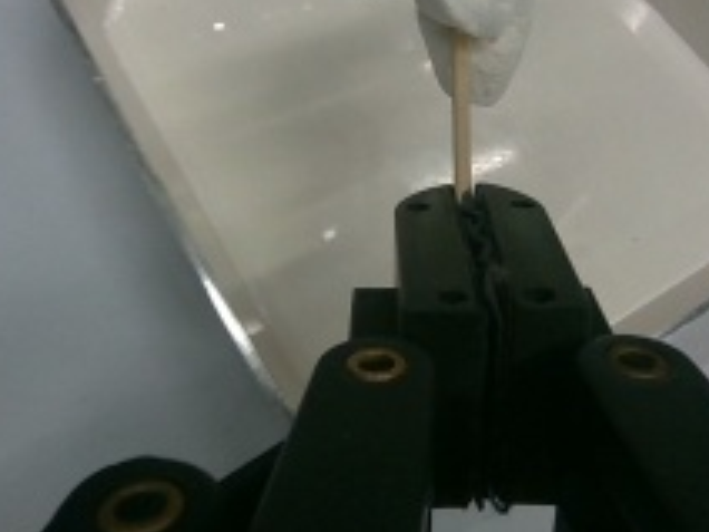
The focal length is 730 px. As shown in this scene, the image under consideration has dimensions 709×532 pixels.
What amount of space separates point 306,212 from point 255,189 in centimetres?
1.2

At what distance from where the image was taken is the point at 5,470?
13.3 cm

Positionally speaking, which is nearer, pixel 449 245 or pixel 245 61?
pixel 449 245

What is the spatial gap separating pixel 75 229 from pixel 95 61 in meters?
0.034

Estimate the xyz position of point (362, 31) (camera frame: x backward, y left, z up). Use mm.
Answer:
(-180, -2, 59)

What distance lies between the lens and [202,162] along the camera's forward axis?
0.526 feet

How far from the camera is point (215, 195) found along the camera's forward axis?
157 mm

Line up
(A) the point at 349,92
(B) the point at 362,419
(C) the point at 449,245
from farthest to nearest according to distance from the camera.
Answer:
(A) the point at 349,92, (C) the point at 449,245, (B) the point at 362,419

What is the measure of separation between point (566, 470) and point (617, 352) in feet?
0.045

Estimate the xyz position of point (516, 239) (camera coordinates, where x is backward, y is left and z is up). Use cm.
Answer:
(-9.1, -2.1, 0.3)

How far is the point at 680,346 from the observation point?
15.3 centimetres

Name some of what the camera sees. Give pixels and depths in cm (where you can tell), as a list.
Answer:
- white tray (272, 179): 16.0 cm
- thin wooden skewer (459, 125)

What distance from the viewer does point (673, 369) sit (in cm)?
7.2

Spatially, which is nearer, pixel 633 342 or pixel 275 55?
pixel 633 342

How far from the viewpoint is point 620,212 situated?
6.46 inches

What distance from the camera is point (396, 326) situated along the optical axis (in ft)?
0.288

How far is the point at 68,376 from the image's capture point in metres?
0.140

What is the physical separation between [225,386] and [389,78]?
83 millimetres
